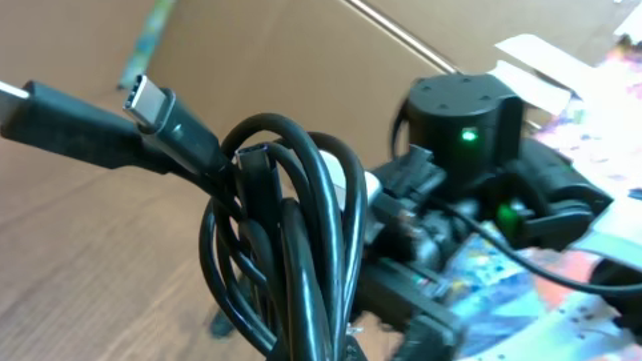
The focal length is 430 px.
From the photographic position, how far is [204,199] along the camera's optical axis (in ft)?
2.764

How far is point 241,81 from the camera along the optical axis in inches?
39.66

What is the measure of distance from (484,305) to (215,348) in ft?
2.587

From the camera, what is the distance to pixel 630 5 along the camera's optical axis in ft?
2.677

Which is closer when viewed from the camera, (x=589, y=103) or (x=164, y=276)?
(x=164, y=276)

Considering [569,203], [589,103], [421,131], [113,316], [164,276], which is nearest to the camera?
[421,131]

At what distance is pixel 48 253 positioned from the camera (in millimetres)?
558

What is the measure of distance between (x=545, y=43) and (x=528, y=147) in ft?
2.153

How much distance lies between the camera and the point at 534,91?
0.893 m

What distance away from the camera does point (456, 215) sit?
293mm

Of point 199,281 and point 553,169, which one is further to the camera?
point 199,281

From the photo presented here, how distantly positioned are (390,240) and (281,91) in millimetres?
801

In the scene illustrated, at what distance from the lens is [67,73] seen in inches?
31.30

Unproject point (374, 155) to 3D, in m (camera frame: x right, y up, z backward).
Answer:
(0.125, 0.057, -1.006)

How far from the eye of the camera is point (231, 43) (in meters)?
0.981

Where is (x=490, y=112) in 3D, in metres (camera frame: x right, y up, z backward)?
(0.102, 0.040, -0.260)

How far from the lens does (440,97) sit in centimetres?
27.3

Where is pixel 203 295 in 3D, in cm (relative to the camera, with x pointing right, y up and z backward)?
(-17.7, -17.2, -64.5)

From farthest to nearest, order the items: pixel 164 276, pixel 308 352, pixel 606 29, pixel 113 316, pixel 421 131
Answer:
1. pixel 606 29
2. pixel 164 276
3. pixel 113 316
4. pixel 421 131
5. pixel 308 352

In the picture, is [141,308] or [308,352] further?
[141,308]

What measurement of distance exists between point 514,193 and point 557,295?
0.929m

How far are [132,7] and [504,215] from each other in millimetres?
836

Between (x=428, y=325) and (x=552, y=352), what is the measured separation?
1.127 ft
